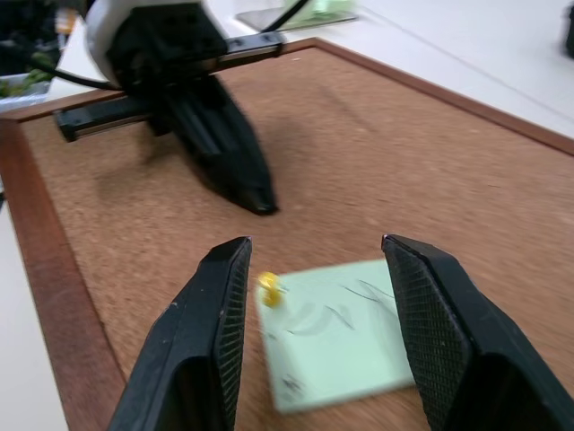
Operator: the spot at (373, 65) further from lens than the spot at (39, 111)
Reply YES or NO.
Robot: YES
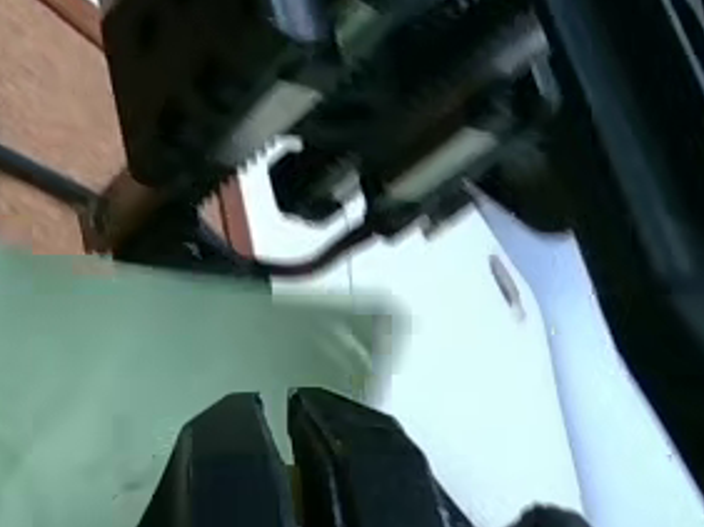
Operator: the spot at (652, 123) further from lens than the spot at (223, 161)
Reply YES or NO.
Robot: NO
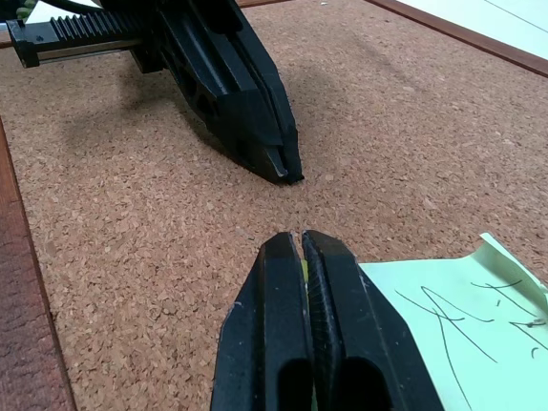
Operator: the spot at (129, 251) further from lens than the spot at (337, 187)
Reply YES or NO.
Robot: NO
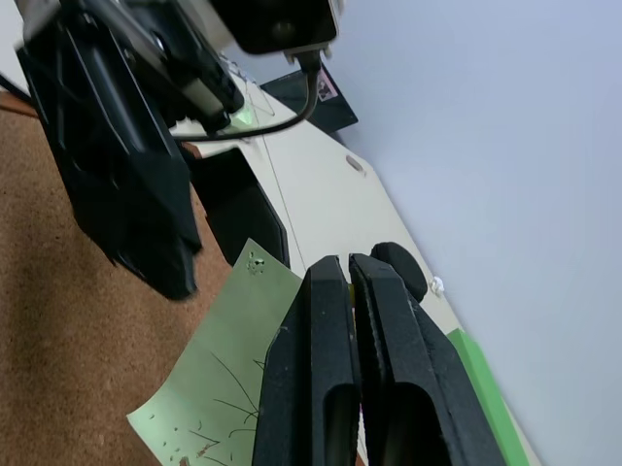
Operator: the spot at (278, 34) further from lens than the spot at (22, 337)
Reply YES or NO.
Robot: NO
